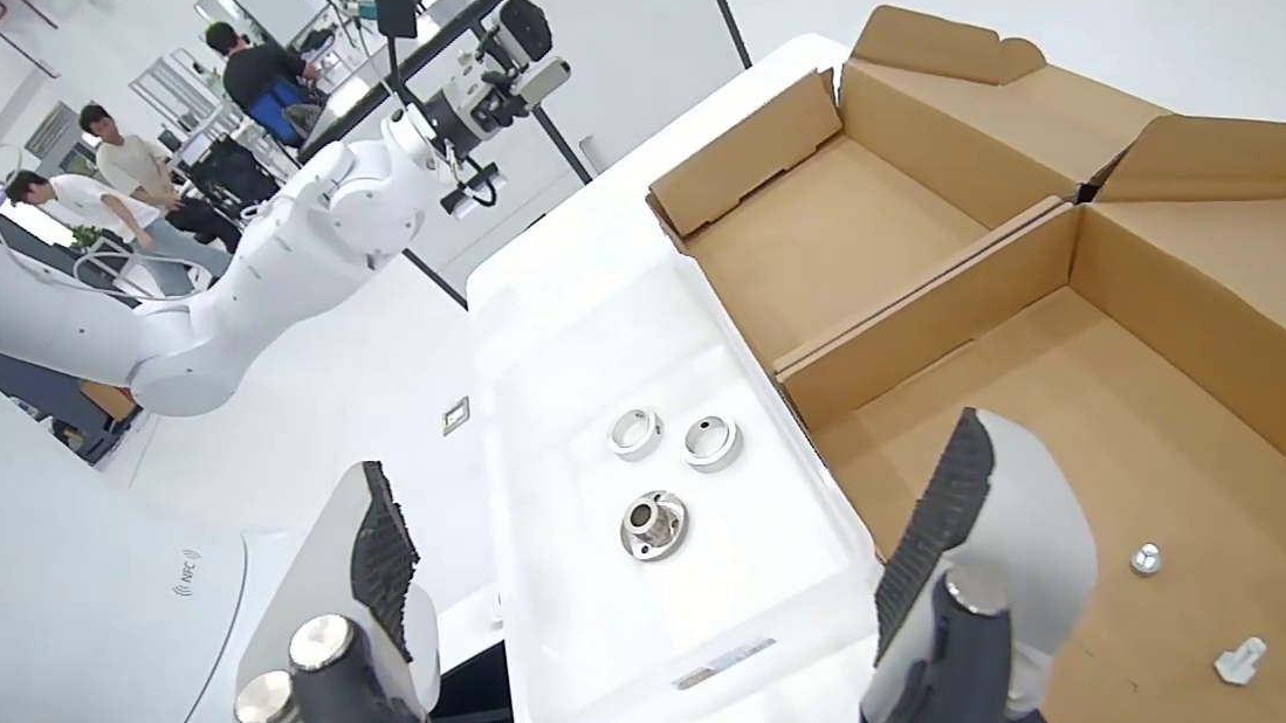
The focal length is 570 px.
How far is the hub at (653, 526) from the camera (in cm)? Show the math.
Actual span ≈ 4.9 cm
Endpoints: (620, 526), (687, 526)
Apparent span = 687 - 620 = 67 px
Distance = focal length * actual span / apparent span = 570 * 4.9 / 67 = 41.7 cm
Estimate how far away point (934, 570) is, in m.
0.084
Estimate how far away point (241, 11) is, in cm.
401.4
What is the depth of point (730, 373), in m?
0.477
